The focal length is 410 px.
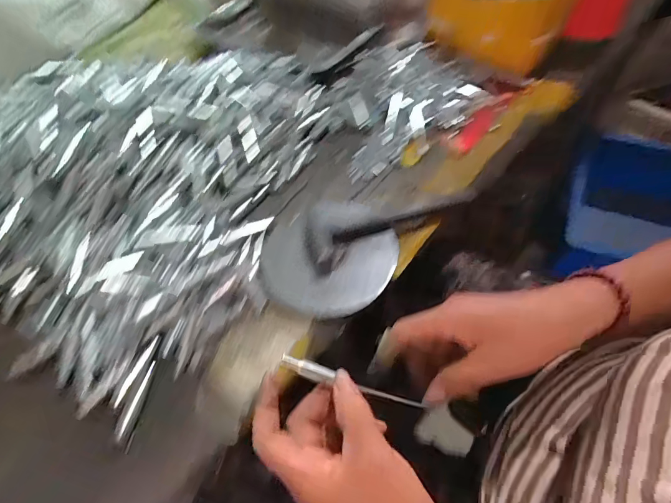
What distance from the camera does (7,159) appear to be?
40.0 centimetres

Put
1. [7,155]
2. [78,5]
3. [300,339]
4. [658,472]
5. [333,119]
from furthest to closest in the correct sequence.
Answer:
[78,5]
[333,119]
[7,155]
[300,339]
[658,472]

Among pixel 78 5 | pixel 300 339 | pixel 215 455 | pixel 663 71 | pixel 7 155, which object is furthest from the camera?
pixel 663 71

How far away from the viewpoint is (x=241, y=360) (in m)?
0.345

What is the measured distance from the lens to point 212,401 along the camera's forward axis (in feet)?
1.062

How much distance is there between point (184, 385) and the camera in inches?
13.17

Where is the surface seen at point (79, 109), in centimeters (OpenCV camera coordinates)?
(-26.8, -14.9, 42.8)

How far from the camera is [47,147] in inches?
15.69

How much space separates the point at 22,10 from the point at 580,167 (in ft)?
3.736

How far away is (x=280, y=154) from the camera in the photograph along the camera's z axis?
0.486 meters

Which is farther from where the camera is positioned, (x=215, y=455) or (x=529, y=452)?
(x=529, y=452)

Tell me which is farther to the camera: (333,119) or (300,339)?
(333,119)

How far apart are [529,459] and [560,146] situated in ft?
2.708

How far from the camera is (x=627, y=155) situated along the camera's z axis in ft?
3.182

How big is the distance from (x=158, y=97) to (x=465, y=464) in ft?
1.771

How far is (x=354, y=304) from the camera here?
0.362 meters

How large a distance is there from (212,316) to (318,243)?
117 millimetres

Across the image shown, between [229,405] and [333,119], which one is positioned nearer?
[229,405]

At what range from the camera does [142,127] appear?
42.2 cm

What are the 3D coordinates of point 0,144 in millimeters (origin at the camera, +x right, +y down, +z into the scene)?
(-335, -108, 409)

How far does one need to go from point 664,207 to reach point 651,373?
1.004 metres

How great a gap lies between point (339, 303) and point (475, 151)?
26.4cm

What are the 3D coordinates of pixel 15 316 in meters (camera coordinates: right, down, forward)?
(-0.297, 0.060, 0.379)
